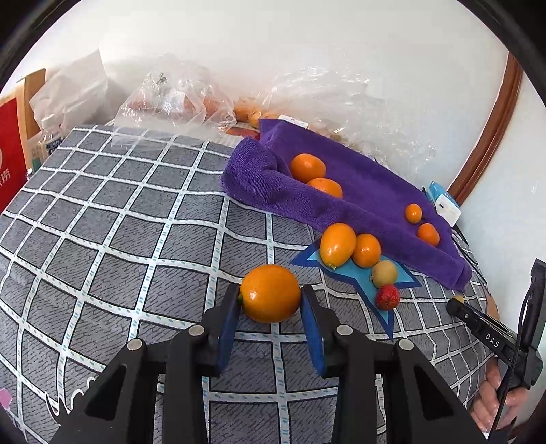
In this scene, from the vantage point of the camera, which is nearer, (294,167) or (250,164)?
(250,164)

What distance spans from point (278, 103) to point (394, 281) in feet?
1.205

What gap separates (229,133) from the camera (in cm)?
30.5

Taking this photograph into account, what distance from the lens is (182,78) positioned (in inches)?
9.79

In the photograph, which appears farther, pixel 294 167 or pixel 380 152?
pixel 380 152

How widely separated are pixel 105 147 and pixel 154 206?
13.1 cm

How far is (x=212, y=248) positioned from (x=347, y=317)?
11.3 centimetres

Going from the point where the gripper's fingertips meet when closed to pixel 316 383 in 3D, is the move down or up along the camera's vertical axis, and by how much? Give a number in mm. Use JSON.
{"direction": "down", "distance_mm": 53}

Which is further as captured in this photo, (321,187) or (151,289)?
(321,187)

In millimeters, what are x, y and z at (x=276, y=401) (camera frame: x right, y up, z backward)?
(4, -90, -89)

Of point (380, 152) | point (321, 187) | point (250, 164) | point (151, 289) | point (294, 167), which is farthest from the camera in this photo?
point (380, 152)

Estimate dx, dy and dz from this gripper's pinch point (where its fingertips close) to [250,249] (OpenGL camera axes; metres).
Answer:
(-0.015, 0.025, -0.032)

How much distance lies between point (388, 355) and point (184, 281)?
118 mm

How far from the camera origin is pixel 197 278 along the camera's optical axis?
127 mm

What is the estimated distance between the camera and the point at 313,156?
0.229 metres

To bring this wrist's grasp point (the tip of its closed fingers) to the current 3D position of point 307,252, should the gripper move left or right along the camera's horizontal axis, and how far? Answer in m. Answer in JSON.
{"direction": "right", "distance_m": 0.032}

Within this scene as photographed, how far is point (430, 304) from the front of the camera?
0.188m

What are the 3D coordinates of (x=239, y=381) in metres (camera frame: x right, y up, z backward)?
(-0.016, -0.077, -0.093)

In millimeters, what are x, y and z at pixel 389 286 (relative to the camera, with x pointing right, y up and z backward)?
(104, -43, -159)

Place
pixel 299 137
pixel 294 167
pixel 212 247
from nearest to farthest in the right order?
1. pixel 212 247
2. pixel 294 167
3. pixel 299 137

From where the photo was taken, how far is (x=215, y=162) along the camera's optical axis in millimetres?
222

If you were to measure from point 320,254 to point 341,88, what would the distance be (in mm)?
383

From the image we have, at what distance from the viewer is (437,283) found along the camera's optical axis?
0.719 feet

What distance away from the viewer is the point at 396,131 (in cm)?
37.1

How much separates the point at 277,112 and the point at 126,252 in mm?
360

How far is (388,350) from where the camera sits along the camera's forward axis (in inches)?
2.55

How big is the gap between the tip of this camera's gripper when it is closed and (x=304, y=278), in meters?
0.039
